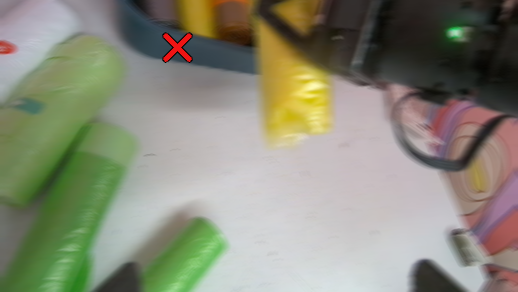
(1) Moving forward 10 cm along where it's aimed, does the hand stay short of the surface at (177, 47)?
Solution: Yes.
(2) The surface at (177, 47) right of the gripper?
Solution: No.
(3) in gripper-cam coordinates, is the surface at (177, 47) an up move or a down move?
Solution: To aim directly at the surface at (177, 47), the end effector must shift, in its own camera frame, up.
